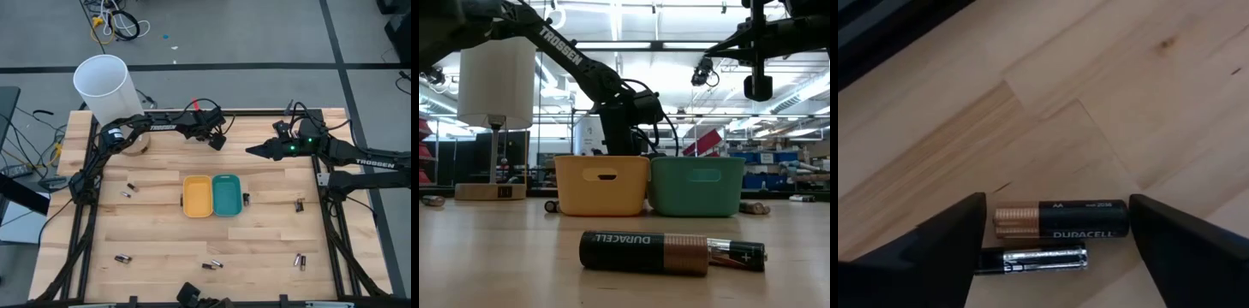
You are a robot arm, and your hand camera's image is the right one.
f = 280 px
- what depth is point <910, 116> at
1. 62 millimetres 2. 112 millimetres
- 2
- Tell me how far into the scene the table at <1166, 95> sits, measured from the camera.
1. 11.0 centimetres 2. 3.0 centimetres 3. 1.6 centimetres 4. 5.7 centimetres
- 1
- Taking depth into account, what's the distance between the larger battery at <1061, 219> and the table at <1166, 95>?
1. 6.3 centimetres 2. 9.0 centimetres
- 1
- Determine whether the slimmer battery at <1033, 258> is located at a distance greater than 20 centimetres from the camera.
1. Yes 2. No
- 2
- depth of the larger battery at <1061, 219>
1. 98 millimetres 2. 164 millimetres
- 1
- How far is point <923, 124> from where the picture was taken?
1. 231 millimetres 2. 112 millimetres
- 2
